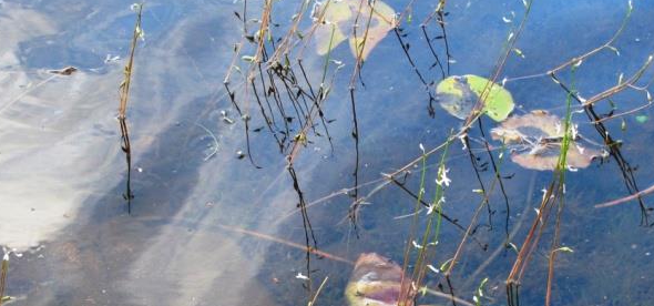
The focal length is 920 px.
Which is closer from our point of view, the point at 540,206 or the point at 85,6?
the point at 540,206

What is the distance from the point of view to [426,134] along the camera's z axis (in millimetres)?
2234

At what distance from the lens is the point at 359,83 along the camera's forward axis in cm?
241

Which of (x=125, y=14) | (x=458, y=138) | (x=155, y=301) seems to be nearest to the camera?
(x=155, y=301)

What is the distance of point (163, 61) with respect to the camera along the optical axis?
246 centimetres

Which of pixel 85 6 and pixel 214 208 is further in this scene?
pixel 85 6

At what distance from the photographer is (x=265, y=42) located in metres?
2.50

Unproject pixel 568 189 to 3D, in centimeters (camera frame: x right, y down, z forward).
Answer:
(55, 8, 208)

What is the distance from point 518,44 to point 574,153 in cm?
47

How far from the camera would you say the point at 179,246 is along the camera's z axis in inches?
76.3

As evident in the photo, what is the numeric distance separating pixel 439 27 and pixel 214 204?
3.04 feet

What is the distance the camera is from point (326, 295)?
71.9 inches

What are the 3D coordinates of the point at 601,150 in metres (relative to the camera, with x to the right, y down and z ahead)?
(0.66, -0.01, 2.19)

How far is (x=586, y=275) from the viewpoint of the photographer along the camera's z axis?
73.2 inches

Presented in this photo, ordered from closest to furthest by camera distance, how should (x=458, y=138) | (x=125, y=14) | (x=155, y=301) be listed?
(x=155, y=301) → (x=458, y=138) → (x=125, y=14)

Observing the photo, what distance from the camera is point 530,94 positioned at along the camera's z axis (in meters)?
2.35

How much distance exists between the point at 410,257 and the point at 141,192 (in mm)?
618

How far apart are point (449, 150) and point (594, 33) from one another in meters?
0.70

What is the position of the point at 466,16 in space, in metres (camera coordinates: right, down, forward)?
(0.40, -0.40, 2.66)

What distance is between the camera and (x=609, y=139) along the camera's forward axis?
2.22 meters

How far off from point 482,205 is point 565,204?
190 mm

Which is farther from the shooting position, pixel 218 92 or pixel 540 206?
pixel 218 92

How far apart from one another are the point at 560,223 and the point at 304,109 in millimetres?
717
